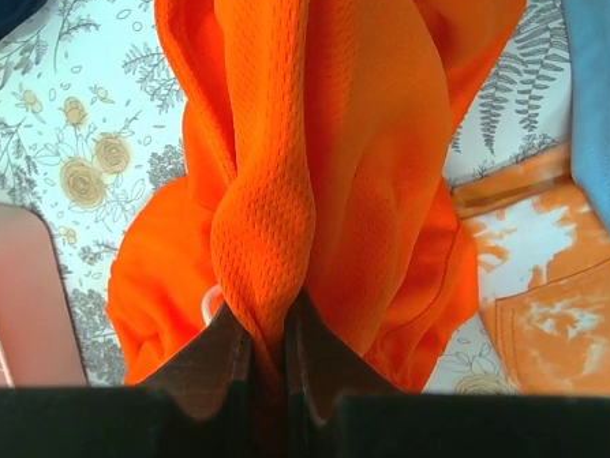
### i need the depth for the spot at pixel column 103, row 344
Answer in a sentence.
The spot at pixel column 103, row 344 appears at a camera distance of 0.465 metres.

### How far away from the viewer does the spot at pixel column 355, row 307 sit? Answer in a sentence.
The z-distance from the camera to the spot at pixel column 355, row 307 is 0.142 metres.

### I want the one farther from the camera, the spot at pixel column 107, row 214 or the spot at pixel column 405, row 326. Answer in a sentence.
Depth comparison of the spot at pixel column 107, row 214 and the spot at pixel column 405, row 326: the farther is the spot at pixel column 107, row 214.

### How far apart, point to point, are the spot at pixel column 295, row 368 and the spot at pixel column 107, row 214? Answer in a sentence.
The spot at pixel column 295, row 368 and the spot at pixel column 107, row 214 are 0.349 metres apart.

